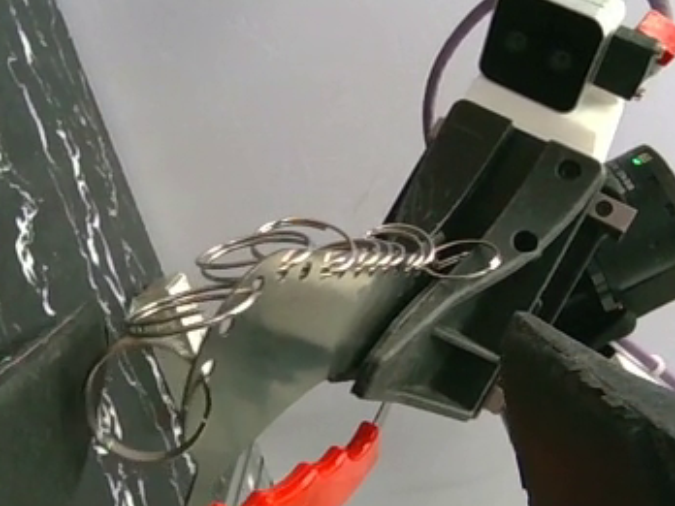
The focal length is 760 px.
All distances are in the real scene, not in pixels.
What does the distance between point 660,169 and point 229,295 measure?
263 mm

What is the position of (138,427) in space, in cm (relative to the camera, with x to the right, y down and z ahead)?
(-14.1, 12.4, 53.8)

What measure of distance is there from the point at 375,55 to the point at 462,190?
480mm

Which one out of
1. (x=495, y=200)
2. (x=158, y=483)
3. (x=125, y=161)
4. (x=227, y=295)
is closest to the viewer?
(x=227, y=295)

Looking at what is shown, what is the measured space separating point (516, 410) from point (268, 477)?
723 mm

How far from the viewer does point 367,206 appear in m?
0.74

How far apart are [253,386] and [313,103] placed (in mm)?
596

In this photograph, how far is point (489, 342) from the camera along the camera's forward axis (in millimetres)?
262

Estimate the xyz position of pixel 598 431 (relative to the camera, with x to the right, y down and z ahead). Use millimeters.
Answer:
(33, 23, 100)

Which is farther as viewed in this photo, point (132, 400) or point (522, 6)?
point (132, 400)

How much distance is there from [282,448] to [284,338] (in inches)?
26.98

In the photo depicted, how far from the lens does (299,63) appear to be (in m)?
0.71

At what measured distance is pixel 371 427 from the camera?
24.6 centimetres

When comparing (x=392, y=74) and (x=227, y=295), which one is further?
(x=392, y=74)

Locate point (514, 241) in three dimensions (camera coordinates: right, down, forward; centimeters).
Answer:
(5.8, -0.4, 25.3)

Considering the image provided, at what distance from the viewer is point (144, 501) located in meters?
0.51

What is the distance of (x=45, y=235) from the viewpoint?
0.49 m

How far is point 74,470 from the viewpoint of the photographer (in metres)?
0.13

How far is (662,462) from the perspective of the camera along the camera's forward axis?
8.3 cm

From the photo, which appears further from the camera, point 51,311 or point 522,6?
point 51,311

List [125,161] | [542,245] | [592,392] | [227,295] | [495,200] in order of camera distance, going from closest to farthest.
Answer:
[592,392] < [227,295] < [542,245] < [495,200] < [125,161]

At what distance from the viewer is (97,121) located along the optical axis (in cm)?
66.1
